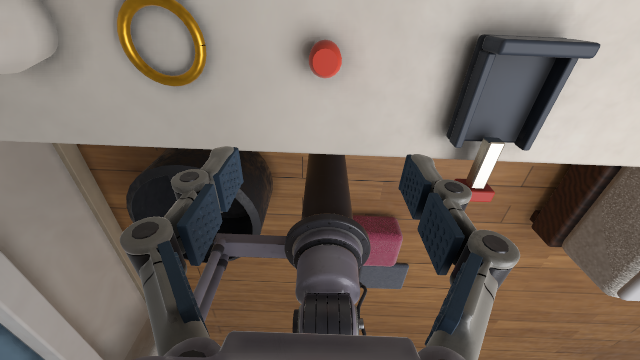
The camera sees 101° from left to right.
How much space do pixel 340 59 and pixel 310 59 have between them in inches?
1.59

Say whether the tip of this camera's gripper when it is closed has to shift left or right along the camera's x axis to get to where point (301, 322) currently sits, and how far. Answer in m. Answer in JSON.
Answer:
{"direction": "left", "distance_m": 0.027}

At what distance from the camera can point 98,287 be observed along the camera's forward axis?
1624 mm

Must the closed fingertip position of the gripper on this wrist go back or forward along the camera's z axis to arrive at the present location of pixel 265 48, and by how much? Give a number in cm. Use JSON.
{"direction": "forward", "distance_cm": 24.1}

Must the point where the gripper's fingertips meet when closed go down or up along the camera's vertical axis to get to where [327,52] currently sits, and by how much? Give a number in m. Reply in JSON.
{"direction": "up", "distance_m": 0.164}

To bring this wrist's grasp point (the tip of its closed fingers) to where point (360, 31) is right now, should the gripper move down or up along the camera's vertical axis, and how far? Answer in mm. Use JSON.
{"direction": "up", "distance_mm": 205}

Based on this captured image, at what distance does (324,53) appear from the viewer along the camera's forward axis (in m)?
0.345

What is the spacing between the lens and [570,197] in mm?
1356

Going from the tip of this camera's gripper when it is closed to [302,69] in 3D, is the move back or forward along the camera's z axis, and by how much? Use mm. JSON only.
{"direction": "forward", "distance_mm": 256}

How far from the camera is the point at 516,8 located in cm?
34.9

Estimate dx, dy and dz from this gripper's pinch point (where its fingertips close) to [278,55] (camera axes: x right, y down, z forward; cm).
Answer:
(-6.2, -18.0, 24.6)

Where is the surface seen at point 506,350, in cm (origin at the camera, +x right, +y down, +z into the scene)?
(184.5, 168.7, 260.9)

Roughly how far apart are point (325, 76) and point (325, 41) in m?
0.044

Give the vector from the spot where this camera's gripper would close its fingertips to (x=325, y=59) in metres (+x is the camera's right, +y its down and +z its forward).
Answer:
(0.006, -0.157, 0.209)

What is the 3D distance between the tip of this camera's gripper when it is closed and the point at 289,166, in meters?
1.335

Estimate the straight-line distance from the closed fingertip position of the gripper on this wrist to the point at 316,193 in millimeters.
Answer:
451

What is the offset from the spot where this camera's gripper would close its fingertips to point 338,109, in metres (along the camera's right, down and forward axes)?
(0.029, -0.113, 0.290)

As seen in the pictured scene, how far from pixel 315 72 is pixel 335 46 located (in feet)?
0.137

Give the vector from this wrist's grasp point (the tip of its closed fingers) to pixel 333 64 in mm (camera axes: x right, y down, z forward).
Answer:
(17, -152, 213)

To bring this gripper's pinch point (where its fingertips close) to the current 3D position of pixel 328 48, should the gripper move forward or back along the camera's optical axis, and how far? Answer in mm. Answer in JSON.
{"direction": "forward", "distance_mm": 203}
